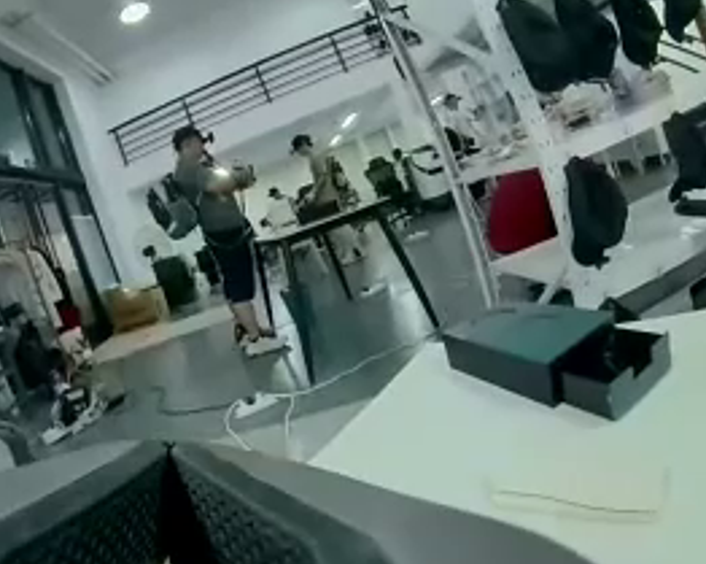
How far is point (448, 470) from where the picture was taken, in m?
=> 0.53 metres
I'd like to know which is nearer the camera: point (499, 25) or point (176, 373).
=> point (499, 25)
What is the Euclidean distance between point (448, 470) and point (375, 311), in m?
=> 2.34 metres
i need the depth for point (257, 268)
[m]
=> 2.71 metres
